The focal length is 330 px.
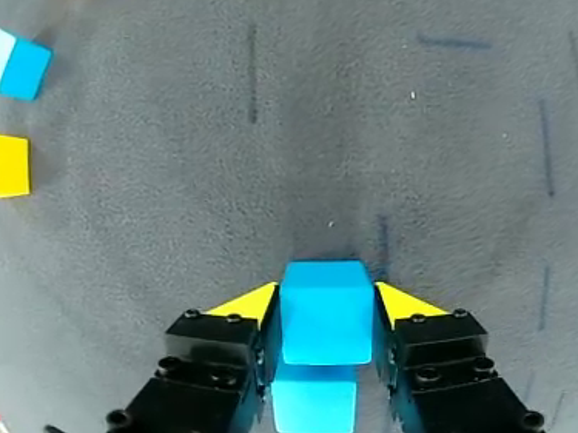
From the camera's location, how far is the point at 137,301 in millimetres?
139

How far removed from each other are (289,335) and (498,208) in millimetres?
96

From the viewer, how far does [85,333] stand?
0.148 meters

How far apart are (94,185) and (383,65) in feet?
0.455

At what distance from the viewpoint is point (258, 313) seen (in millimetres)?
85

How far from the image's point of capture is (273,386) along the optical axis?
104mm

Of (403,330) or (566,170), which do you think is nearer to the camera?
(403,330)

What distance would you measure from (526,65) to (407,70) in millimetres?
59

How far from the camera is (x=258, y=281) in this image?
13.0cm

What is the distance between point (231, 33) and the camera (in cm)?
11.8

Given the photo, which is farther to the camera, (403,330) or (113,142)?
(113,142)

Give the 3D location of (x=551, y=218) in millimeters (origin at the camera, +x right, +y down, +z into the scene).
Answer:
(116, 5, 112)

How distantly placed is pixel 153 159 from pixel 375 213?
94 millimetres

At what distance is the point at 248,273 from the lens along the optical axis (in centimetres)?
13.0

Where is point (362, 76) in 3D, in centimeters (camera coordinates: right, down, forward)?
(2.8, -5.4, 11.5)

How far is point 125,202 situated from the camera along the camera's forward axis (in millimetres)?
133

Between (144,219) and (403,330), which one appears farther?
(144,219)

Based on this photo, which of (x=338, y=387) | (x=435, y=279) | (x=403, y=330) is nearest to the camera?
(x=403, y=330)

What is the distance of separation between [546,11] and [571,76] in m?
0.036

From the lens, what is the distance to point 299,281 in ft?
0.339

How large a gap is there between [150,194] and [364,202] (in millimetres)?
89

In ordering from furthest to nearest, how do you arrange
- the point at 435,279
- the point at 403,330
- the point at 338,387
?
the point at 435,279 → the point at 338,387 → the point at 403,330

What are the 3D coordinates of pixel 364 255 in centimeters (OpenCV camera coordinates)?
(2.9, 1.5, 12.4)
